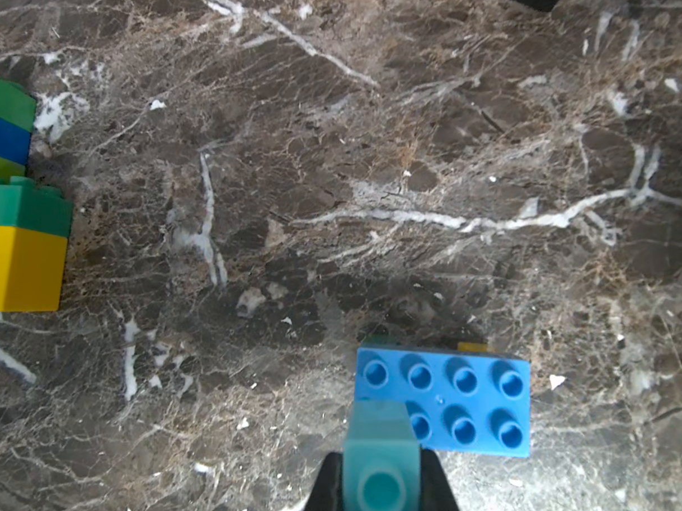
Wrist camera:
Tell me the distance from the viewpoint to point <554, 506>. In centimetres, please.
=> 17.6cm.
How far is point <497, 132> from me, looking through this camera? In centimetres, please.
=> 20.1cm.
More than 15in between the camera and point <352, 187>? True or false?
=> False.
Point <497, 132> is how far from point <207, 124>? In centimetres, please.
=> 16.4cm.
